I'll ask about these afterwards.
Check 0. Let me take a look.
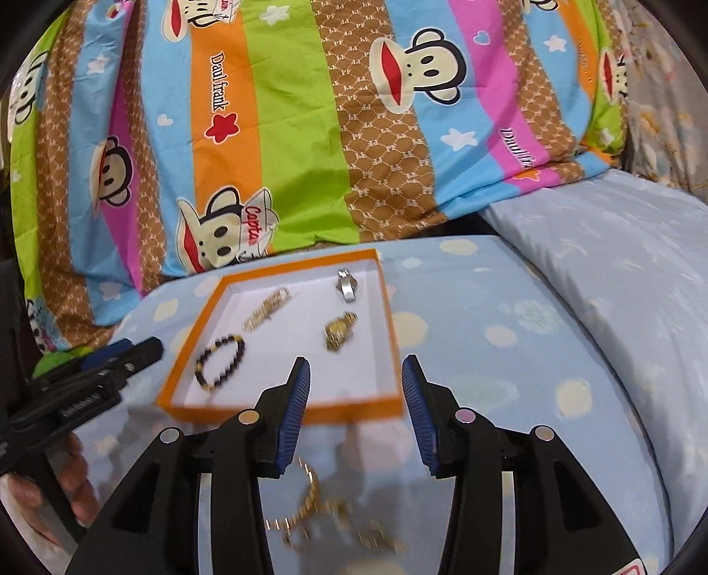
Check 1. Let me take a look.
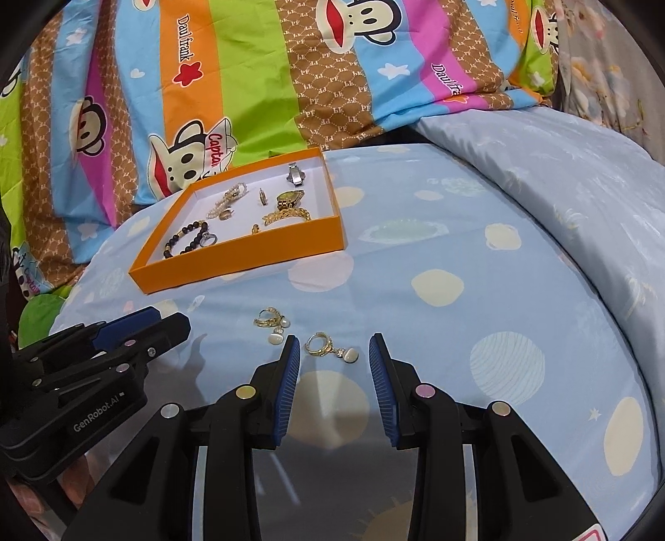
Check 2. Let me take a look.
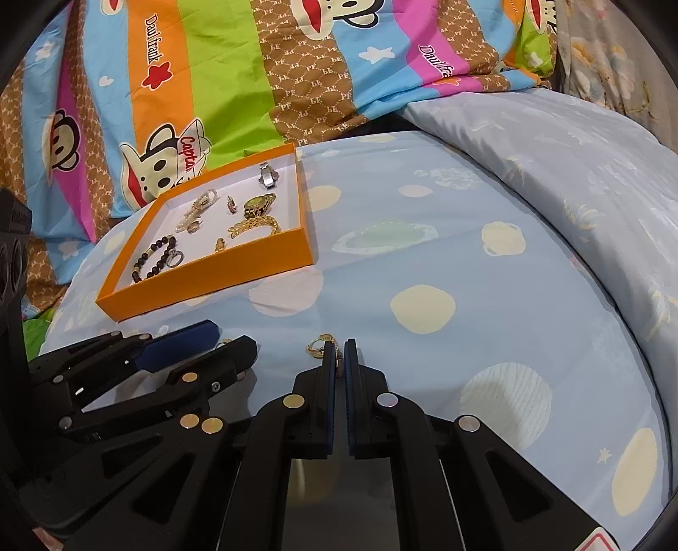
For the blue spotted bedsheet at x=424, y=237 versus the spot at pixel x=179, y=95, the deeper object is the spot at pixel x=179, y=95.
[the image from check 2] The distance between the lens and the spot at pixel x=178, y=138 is 0.357 meters.
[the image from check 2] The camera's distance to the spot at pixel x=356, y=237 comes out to 0.188 meters.
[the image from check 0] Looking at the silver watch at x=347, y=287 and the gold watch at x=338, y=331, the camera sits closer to the gold watch.
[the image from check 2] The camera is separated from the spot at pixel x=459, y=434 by 0.060 meters.
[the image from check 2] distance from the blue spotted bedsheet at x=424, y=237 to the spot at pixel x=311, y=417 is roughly 0.142 meters
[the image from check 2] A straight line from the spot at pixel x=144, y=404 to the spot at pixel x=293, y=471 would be 0.069 meters long.
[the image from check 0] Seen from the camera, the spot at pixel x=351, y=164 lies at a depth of 0.417 meters.
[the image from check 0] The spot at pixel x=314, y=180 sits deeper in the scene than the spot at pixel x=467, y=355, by 0.206 meters.
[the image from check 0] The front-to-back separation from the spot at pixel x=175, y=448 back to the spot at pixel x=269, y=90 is 0.330 meters.
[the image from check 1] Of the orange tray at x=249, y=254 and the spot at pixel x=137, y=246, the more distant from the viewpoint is the spot at pixel x=137, y=246.
